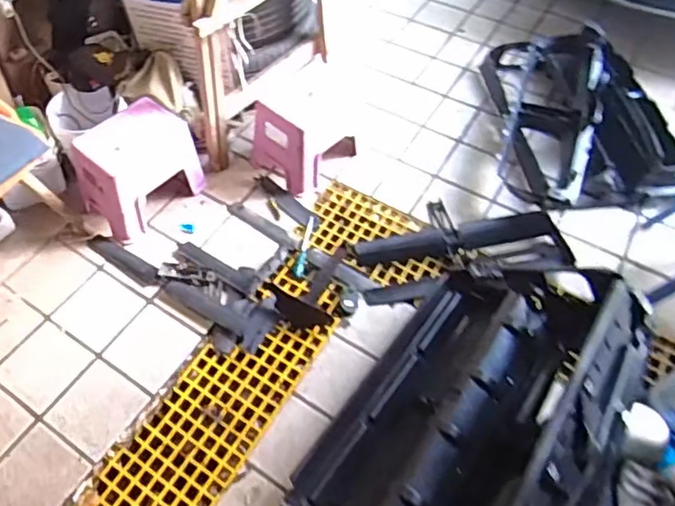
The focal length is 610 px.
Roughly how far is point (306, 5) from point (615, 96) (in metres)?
1.203

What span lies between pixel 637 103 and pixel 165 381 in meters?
1.842

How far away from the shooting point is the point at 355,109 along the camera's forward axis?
232.2cm

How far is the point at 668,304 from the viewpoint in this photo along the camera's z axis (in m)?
1.993

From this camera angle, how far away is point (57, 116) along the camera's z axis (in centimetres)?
202.9

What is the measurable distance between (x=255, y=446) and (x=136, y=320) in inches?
20.43

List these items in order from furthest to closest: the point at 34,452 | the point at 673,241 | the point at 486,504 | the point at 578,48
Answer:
the point at 578,48, the point at 673,241, the point at 34,452, the point at 486,504

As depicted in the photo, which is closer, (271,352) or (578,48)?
(271,352)

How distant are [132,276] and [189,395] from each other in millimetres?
437

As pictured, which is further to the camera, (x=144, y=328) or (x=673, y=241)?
(x=673, y=241)

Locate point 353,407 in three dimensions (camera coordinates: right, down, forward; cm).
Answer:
(3.5, 38.7, 164.7)

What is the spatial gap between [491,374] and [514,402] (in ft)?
0.260

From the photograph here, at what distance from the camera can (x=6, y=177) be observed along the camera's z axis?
5.113 feet

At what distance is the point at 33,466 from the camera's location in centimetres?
155.6

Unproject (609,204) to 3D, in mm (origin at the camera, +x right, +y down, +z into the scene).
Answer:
(930, -179, 2174)

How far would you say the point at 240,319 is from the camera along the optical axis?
180.3cm

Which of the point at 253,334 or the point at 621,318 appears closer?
the point at 621,318

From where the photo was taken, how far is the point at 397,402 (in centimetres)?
159.8

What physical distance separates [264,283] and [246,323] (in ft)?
0.482

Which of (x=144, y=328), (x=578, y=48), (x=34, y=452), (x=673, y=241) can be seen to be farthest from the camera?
(x=578, y=48)

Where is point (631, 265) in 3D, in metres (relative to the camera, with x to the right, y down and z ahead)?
(0.909, 0.024, 2.003)

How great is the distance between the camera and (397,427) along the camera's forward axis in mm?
1543

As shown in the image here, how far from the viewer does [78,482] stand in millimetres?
1546
